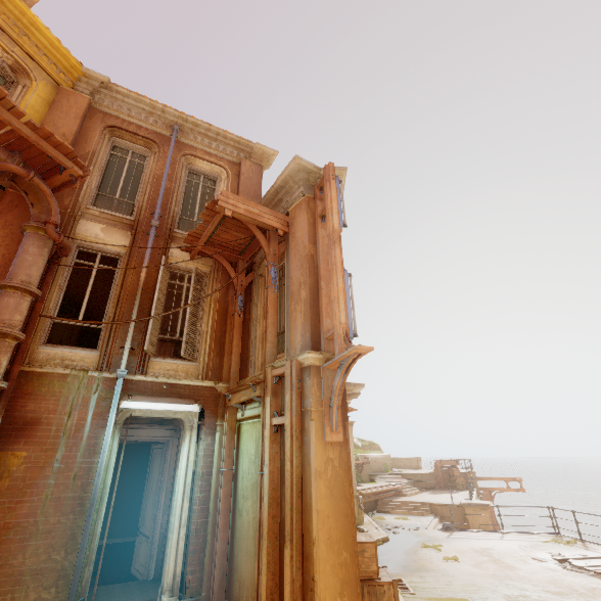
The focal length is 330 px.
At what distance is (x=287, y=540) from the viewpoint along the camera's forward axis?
4802 mm

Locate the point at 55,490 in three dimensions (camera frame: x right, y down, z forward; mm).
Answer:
(-4490, 3461, 5925)

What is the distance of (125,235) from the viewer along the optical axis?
339 inches

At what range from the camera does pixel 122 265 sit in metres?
8.38

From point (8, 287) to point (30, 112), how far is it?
5077 millimetres

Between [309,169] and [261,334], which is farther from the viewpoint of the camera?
[261,334]

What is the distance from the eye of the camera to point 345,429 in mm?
5513

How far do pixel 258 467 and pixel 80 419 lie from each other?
3.70 m

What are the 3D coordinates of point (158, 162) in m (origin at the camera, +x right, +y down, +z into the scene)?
(-4.36, -4.26, 9.84)

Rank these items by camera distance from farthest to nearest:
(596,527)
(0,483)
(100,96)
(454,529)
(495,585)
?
(596,527) → (454,529) → (100,96) → (495,585) → (0,483)

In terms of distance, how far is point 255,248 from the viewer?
888 cm

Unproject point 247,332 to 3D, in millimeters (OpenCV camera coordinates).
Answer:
(-1454, 867, 8910)

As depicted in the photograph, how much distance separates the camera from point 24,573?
536 cm

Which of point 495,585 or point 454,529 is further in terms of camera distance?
point 454,529

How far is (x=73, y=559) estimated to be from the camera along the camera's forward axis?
18.7 ft

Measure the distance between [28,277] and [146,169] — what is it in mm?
5042

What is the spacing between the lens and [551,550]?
12.1 m

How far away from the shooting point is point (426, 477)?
90.0 feet

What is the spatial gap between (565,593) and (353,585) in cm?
763

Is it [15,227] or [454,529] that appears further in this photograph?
[454,529]

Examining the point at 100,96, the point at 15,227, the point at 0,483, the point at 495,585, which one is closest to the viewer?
the point at 0,483

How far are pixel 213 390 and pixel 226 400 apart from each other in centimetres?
40

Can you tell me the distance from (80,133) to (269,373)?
8.67m
